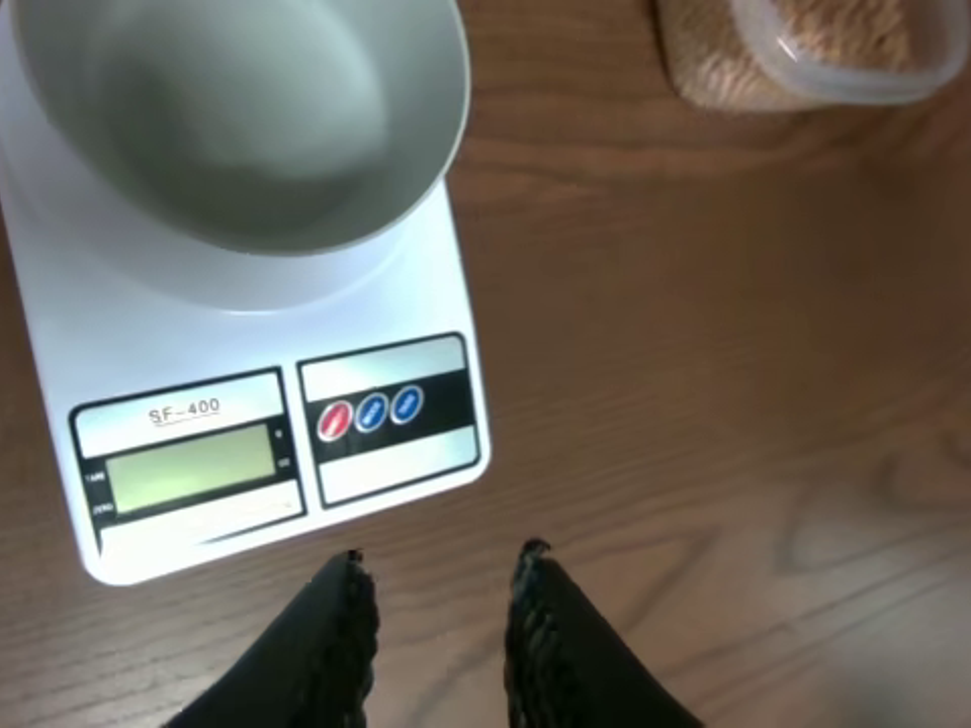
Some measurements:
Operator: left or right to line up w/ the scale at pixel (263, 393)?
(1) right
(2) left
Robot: 2
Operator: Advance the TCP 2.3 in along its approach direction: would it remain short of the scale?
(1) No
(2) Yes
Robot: 2
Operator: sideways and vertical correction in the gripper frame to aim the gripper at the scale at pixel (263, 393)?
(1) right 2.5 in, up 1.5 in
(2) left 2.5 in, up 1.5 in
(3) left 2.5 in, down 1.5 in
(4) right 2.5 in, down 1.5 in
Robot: 3
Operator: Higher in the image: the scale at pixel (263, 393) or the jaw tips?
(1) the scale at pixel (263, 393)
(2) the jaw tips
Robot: 1
